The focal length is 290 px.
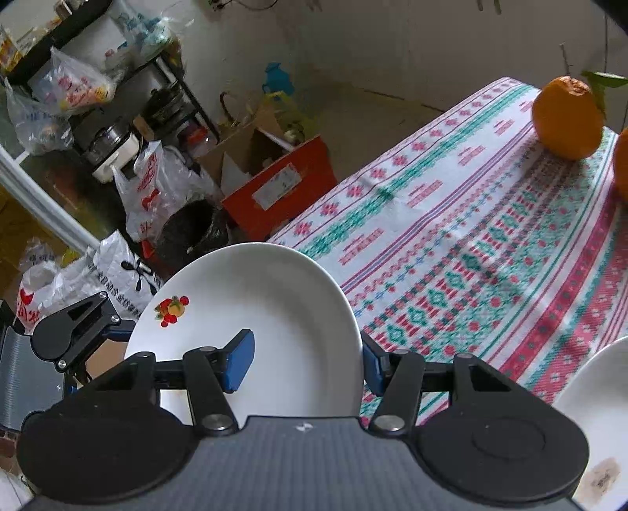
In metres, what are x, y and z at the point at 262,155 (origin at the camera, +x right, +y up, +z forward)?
(-0.144, 0.397, 0.959)

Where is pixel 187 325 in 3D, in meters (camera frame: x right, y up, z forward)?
(-0.080, -0.038, 0.188)

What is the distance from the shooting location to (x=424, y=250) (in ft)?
0.642

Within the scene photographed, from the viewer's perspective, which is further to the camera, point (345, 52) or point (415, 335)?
point (345, 52)

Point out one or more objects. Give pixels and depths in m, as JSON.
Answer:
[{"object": "patterned cloth", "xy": [471, 244], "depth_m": 0.183}, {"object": "black bin", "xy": [192, 232], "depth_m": 0.954}, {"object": "orange box", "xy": [283, 189], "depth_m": 0.750}]

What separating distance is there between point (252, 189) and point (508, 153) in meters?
0.602

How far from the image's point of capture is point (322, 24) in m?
1.026

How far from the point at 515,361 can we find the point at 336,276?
0.137 m

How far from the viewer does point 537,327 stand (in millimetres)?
137

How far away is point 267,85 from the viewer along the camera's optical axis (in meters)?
1.319

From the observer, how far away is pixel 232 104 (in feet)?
4.247

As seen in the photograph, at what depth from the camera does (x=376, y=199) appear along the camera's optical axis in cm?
23.5

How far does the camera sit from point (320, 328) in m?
0.155

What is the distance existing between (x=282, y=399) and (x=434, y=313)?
10.6 centimetres

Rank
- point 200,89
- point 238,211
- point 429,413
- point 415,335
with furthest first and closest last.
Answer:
point 200,89 → point 238,211 → point 415,335 → point 429,413

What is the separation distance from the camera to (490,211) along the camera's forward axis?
0.190 metres

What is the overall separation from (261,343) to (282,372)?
2.3cm

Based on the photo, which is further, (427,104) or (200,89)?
(200,89)
